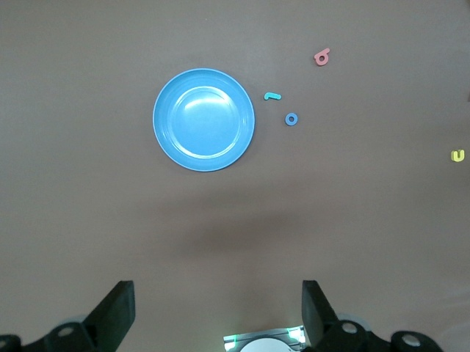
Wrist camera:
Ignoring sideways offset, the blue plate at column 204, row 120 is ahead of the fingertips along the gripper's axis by 42.0 cm.
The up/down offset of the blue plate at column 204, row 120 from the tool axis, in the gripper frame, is 14.3 cm up.
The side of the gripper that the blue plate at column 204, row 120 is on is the left.
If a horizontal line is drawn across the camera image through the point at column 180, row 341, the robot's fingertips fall above it.
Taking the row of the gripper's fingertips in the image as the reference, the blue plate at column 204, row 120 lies above it.
